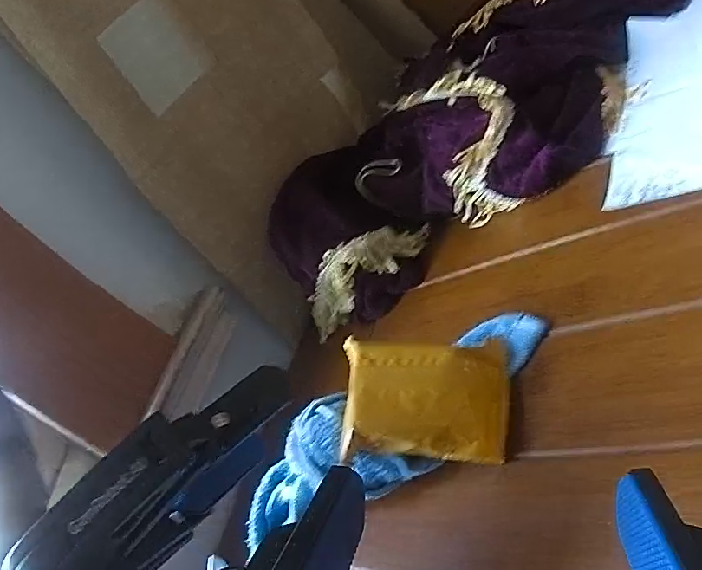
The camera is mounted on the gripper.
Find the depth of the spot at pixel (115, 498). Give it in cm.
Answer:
About 14.4 cm.
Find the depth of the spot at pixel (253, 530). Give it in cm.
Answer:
About 28.3 cm.
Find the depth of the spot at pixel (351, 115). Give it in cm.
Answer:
About 46.0 cm.
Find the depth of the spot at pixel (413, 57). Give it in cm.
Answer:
About 53.1 cm.
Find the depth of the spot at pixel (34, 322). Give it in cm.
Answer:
About 33.7 cm.
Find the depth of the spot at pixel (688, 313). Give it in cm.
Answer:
About 18.3 cm.
